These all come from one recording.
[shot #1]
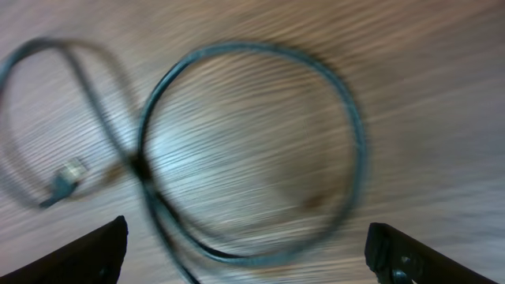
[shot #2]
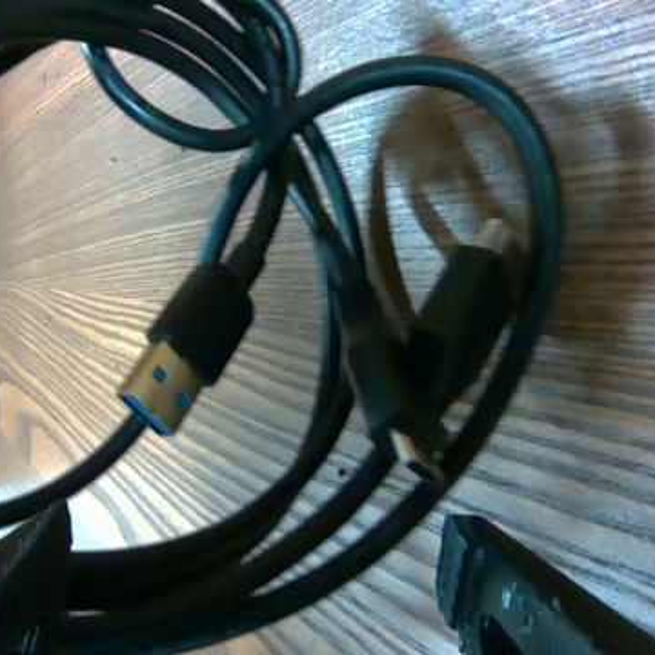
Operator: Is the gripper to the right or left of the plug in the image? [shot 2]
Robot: Right.
